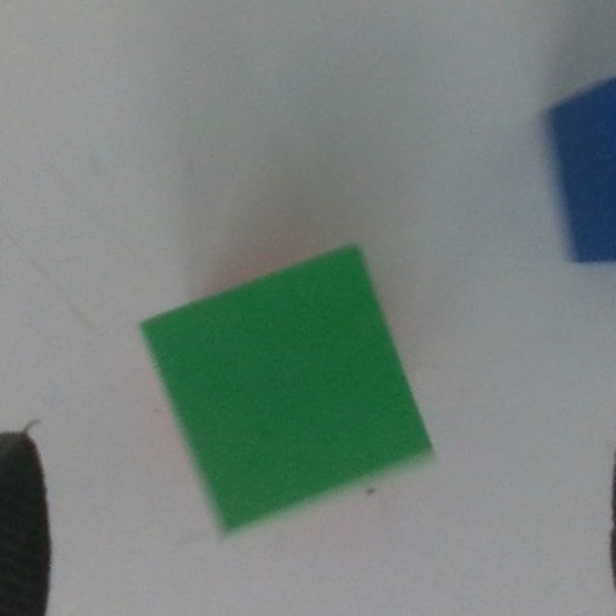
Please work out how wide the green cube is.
Around 4.9 cm, I'd say.

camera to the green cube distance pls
Maybe 20.3 cm.

